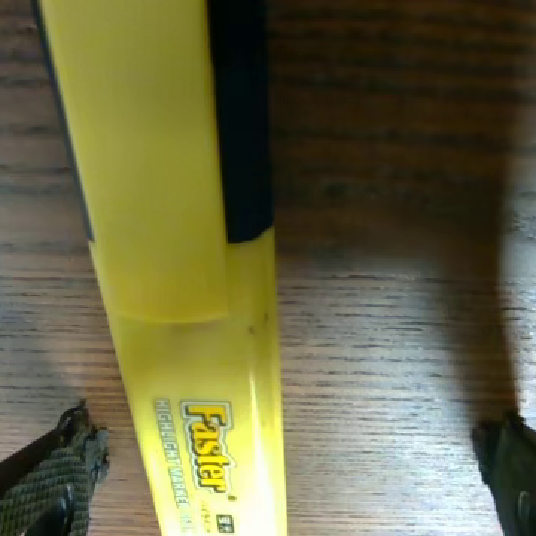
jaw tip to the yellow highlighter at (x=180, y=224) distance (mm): 57
